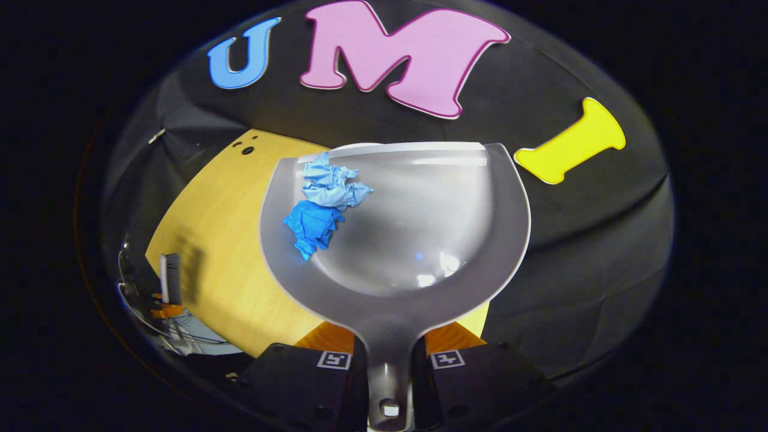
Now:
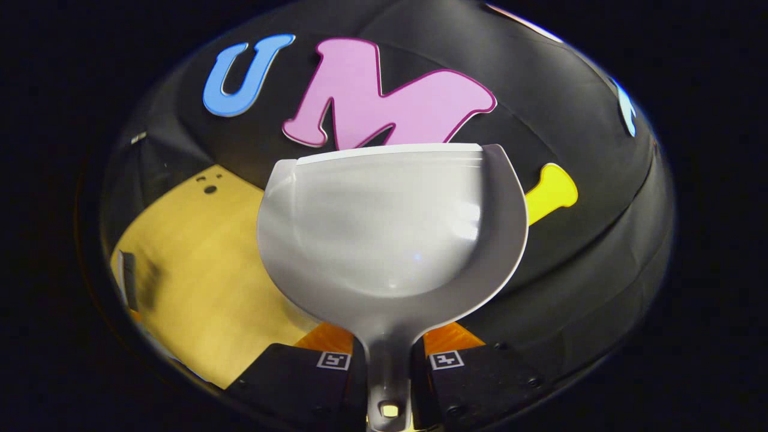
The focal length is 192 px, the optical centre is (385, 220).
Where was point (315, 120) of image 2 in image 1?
[330, 67]
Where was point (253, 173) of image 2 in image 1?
[286, 126]
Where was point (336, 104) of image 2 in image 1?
[345, 50]
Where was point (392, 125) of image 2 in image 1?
[408, 57]
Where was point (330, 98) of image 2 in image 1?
[337, 47]
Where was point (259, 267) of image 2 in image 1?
hidden
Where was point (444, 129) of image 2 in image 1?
[463, 59]
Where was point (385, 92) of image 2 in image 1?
[390, 32]
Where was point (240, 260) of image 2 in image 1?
hidden
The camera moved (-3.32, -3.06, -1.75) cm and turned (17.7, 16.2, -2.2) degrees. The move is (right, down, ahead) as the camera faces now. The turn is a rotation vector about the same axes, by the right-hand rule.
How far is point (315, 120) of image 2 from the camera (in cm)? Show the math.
In image 1: (330, 67)
Lens distortion: too large to triangulate
Depth ≈ 30.3 cm
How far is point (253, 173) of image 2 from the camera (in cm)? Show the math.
In image 1: (286, 126)
Lens distortion: too large to triangulate
Depth ≈ 48.3 cm
